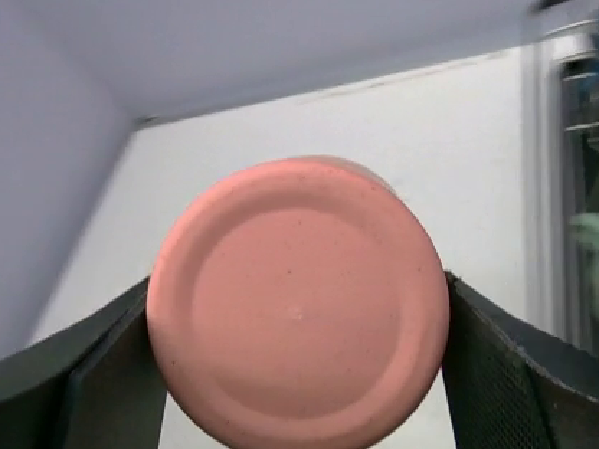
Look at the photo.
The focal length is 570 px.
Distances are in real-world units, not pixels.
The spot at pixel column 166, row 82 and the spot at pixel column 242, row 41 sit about 20 centimetres from each other.
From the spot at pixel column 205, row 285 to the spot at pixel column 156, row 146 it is 88 centimetres.
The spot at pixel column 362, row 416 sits 11 centimetres from the camera.
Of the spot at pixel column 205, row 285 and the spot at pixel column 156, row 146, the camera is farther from the spot at pixel column 156, row 146.
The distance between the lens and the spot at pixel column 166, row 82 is 94 centimetres.
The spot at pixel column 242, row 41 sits 80 centimetres from the camera.
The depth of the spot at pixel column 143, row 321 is 12 centimetres.
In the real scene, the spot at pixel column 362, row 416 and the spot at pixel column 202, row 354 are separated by 3 centimetres, point to point.
